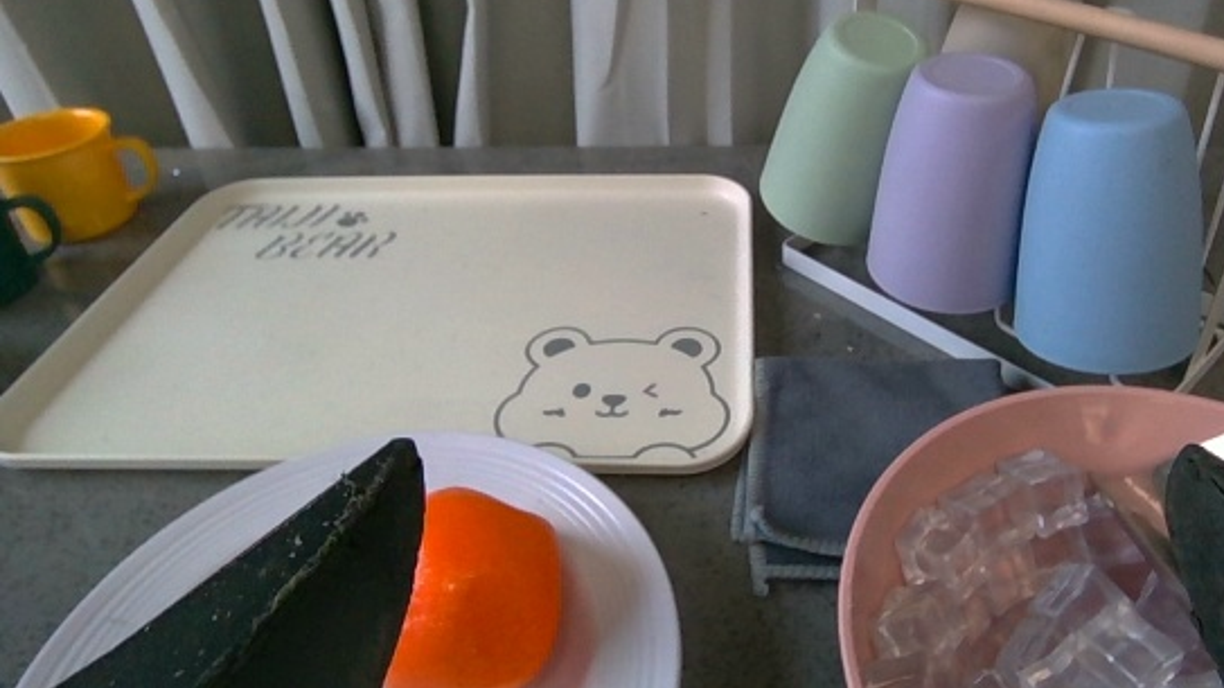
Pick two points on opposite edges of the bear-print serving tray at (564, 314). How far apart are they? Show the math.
True size: about 38.2 cm
Edges: (73, 324), (751, 324)
Size in the image = 751 - 73 = 678 px
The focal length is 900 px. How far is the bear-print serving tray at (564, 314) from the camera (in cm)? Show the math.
Distance = focal length * true size / size in the image = 900 * 38.2 / 678 = 50.7 cm
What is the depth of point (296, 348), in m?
0.496
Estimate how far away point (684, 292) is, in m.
0.532
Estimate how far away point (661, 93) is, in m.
0.672
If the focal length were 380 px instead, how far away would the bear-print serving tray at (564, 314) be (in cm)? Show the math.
Distance = focal length * true size / size in the image = 380 * 38.2 / 678 = 21.4 cm
